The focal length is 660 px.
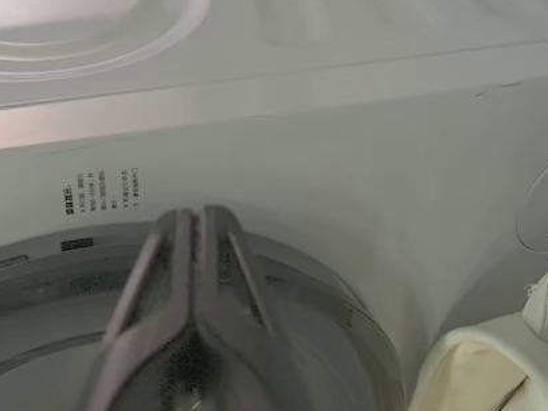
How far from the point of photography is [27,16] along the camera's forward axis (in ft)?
1.610

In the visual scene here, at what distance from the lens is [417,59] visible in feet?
1.597

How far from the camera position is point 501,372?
24.24 inches

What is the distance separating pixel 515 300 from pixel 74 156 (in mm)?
417

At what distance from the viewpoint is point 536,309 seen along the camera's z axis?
497mm

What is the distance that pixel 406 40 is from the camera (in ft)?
1.679

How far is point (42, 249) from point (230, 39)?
8.12 inches

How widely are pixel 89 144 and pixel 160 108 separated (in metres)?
0.051

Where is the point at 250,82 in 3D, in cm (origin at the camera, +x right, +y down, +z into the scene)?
(-1.7, -8.3, 44.1)

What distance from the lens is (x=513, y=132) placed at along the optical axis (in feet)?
1.650

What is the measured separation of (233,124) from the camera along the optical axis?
0.419 meters

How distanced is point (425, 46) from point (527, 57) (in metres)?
0.074

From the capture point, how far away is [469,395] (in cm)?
63.6

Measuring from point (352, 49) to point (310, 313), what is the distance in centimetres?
19.5

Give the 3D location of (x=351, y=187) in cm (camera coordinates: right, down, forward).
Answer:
(5.3, -1.4, 48.3)

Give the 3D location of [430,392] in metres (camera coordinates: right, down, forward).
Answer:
(0.134, 0.163, 0.623)

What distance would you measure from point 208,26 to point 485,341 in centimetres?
30.6

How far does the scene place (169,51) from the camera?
0.464 metres
